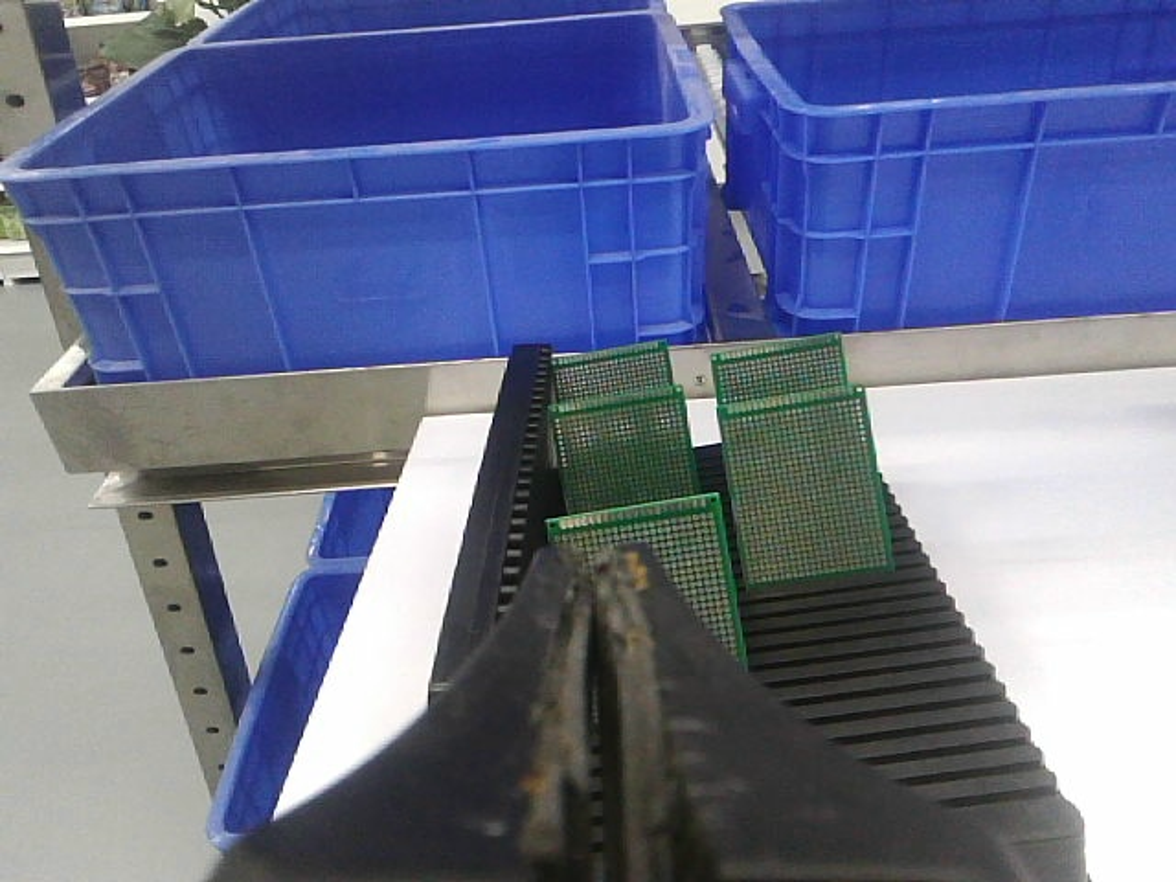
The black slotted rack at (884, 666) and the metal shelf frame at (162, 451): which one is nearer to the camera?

black slotted rack

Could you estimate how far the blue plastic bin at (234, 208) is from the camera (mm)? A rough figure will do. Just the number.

536

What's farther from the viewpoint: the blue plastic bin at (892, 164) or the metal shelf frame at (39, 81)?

metal shelf frame

